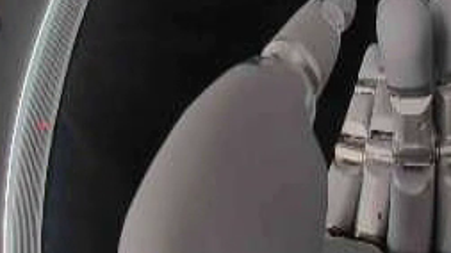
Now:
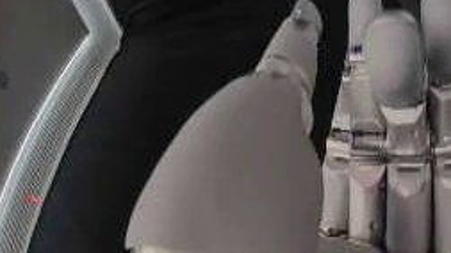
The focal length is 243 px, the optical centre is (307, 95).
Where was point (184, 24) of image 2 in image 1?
out of view
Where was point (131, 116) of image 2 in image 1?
[126, 16]
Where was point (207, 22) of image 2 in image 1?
out of view
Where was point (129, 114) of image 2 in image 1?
[124, 15]
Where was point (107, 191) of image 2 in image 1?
[112, 94]
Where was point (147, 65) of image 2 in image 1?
out of view
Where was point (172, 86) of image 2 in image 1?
out of view
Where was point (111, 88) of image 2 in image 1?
out of view
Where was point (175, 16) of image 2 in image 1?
out of view
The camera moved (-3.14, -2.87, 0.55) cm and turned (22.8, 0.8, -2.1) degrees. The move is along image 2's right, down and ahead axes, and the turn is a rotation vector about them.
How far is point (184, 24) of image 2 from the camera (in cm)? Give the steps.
Match in image 1: out of view, so can't triangulate
Depth by eye ≈ 143.4 cm
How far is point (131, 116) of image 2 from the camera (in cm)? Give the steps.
Match in image 1: (126, 16)
Lens distortion: too large to triangulate
Depth by eye ≈ 104.4 cm
